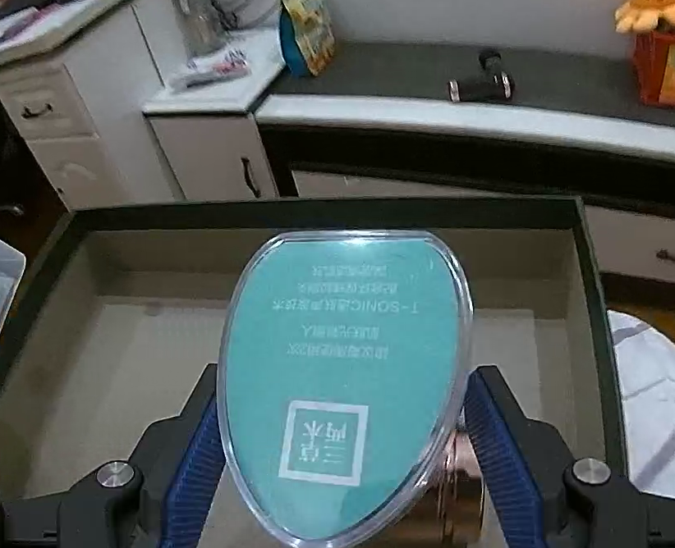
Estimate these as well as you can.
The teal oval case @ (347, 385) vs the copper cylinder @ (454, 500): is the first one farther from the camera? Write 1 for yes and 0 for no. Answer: 0
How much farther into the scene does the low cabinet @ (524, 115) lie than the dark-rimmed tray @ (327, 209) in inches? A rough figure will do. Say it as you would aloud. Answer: Twenty-four inches.
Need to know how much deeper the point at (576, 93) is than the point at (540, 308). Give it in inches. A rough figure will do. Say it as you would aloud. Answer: Twenty-five inches.
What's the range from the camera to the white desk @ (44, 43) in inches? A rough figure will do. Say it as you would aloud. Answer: Thirty-two inches.
